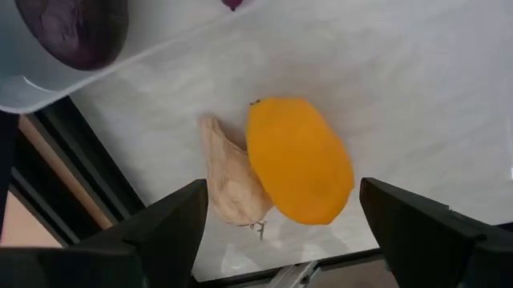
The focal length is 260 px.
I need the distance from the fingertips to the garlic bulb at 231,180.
Distance from the claw tips to the garlic bulb at 231,180 is estimated at 5.3cm.
